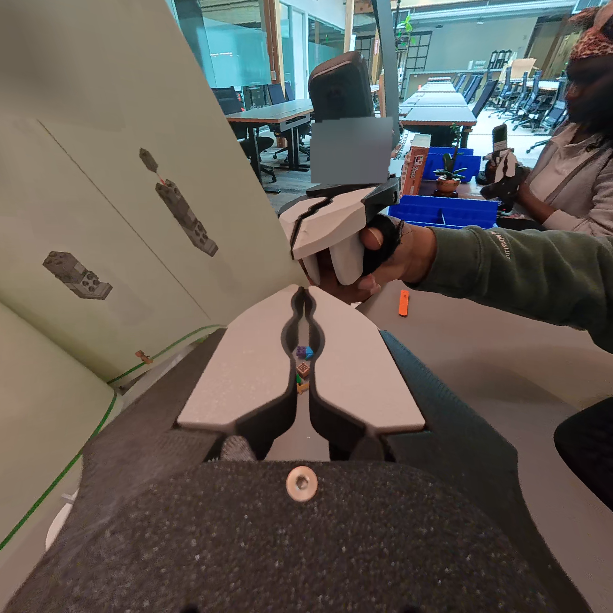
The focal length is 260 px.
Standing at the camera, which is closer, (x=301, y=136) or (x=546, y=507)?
(x=546, y=507)

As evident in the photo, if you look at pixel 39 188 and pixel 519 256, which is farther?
pixel 519 256

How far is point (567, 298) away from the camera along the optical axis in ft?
0.950

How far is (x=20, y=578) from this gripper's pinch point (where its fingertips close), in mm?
399

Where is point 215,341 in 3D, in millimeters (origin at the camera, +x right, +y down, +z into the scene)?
(-31, 12, 88)

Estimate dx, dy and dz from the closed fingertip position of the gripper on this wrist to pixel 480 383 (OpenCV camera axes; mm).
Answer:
(265, 126, 245)

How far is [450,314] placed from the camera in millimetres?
501

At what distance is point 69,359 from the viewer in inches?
6.69

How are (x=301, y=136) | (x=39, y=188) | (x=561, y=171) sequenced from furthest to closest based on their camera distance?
(x=301, y=136), (x=561, y=171), (x=39, y=188)

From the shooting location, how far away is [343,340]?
9.0cm

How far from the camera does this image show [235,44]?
4810mm

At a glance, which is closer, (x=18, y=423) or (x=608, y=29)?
(x=18, y=423)

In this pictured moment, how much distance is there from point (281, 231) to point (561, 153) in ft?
3.932

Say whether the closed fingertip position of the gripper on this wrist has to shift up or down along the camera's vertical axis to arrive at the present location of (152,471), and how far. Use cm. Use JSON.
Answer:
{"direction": "down", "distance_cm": 4.4}

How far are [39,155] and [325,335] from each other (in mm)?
155

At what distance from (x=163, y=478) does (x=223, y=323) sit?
13.0 centimetres

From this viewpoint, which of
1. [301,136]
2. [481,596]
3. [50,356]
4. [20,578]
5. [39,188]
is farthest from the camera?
[301,136]

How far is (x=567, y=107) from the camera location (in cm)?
76.8

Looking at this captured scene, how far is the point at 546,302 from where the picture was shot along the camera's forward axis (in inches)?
11.70

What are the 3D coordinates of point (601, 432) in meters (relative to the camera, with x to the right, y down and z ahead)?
(0.360, 0.153, 0.314)

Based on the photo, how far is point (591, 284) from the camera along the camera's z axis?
0.282 m

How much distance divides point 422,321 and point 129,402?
18.26 inches

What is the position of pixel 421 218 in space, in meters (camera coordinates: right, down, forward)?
(0.345, -0.263, 0.771)

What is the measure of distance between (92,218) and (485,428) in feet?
0.640

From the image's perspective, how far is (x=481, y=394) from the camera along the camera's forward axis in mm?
375

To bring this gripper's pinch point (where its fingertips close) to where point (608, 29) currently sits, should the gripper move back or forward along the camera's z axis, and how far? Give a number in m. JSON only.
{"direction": "forward", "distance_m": 0.472}

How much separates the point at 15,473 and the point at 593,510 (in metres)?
0.492
